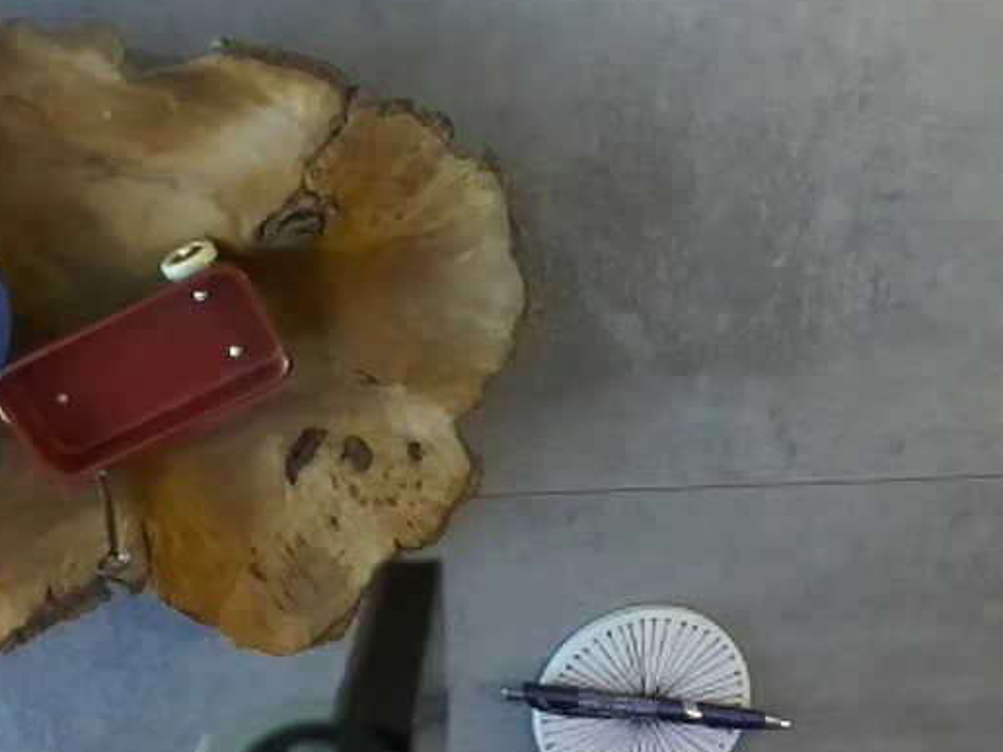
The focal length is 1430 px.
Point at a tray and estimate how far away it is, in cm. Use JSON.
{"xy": [61, 199], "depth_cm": 51.9}
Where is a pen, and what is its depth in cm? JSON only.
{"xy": [643, 708], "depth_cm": 66.2}
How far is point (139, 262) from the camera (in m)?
0.531
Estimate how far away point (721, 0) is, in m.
0.564
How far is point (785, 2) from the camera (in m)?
0.570
